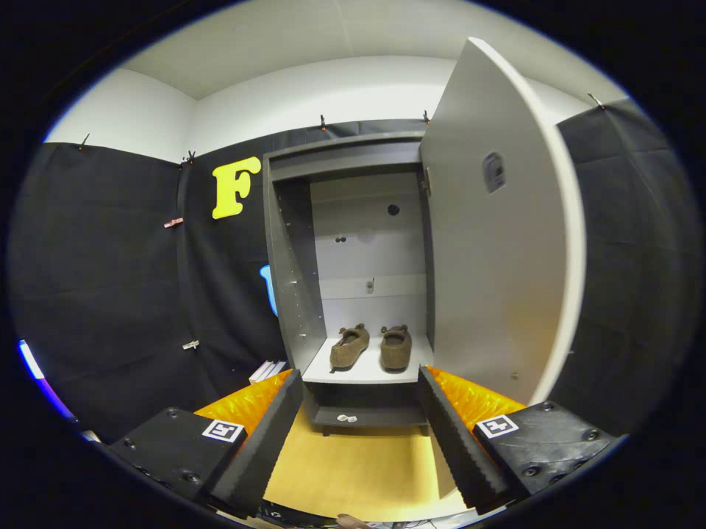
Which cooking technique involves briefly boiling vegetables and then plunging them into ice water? Blanching
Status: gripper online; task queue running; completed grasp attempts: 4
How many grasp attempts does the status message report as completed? 4 grasp attempts
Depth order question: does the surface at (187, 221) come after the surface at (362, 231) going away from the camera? Yes
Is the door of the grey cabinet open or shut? Open
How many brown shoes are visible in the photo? Two
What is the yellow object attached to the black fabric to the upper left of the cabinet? A letter F
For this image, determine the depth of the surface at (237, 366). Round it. 98 centimetres
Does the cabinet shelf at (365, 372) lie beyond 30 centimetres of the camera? Yes
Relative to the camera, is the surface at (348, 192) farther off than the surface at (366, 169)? Yes
